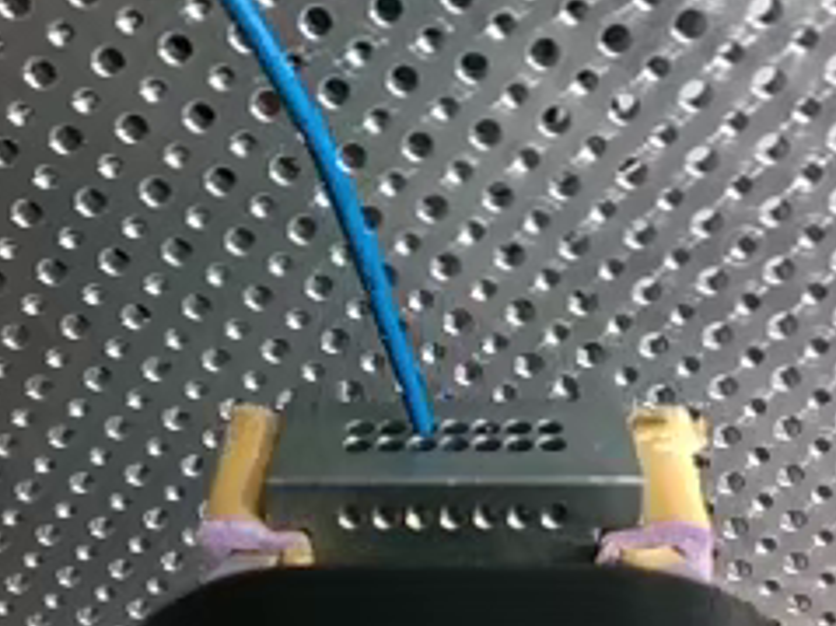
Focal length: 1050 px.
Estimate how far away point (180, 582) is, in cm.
39.0
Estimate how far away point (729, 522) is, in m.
0.374
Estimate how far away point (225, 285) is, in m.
0.329
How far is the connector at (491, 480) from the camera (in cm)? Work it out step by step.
Physical size ≈ 4.0 cm
Edges: (264, 480), (641, 480)
Apparent size = 641 - 264 = 377 px
Distance = focal length * physical size / apparent size = 1050 * 4.0 / 377 = 11.1 cm
